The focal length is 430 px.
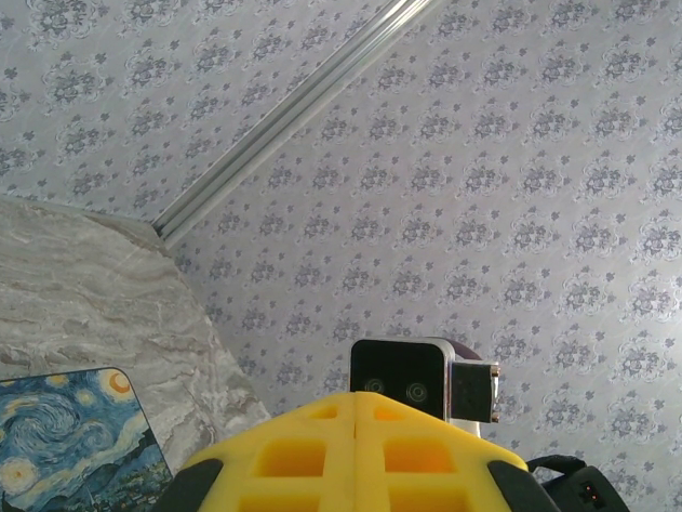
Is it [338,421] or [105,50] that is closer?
[338,421]

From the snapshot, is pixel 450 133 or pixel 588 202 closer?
pixel 588 202

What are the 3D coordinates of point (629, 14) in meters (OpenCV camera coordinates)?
(0.434, -0.362, 0.625)

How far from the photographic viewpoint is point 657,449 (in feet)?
1.90

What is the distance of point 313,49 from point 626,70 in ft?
1.57

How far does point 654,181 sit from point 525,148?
0.18m

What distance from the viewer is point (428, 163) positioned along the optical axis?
2.290ft

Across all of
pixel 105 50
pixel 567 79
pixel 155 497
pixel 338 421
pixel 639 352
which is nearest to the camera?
pixel 338 421

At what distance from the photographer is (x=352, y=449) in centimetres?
6.6

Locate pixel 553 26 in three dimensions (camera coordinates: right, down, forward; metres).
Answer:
(0.334, -0.360, 0.654)

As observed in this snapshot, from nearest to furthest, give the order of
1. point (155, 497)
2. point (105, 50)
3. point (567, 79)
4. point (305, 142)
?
point (155, 497) < point (105, 50) < point (567, 79) < point (305, 142)

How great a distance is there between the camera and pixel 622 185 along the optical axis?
61.3 cm

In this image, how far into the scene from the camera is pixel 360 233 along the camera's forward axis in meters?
0.72

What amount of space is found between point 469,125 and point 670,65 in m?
0.29

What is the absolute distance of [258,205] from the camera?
0.78 m

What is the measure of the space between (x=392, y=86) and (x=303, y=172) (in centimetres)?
21.5

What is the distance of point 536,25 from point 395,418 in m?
0.77

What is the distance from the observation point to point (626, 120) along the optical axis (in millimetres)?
616

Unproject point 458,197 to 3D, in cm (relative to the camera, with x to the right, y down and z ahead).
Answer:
(19.0, -9.4, 68.0)

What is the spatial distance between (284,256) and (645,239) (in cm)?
56.5

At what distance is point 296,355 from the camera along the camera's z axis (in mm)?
741

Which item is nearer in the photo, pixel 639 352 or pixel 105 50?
pixel 105 50

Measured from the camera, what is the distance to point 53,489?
28.1 centimetres
